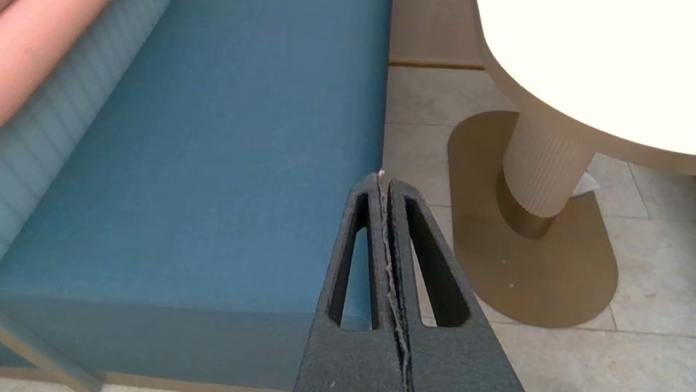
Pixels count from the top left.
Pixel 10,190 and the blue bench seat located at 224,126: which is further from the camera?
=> the blue bench seat located at 224,126
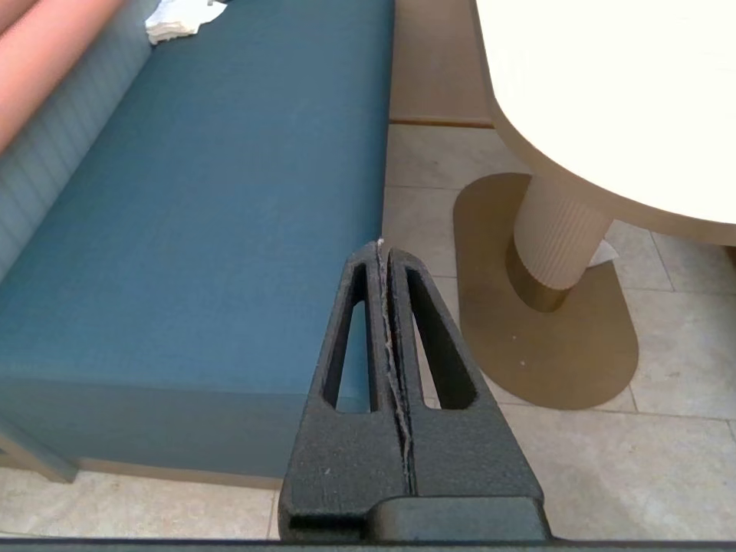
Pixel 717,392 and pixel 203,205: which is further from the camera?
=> pixel 717,392
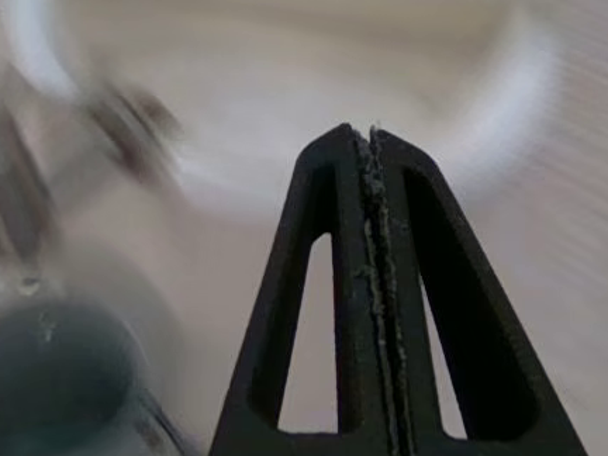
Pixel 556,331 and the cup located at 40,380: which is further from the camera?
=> pixel 556,331
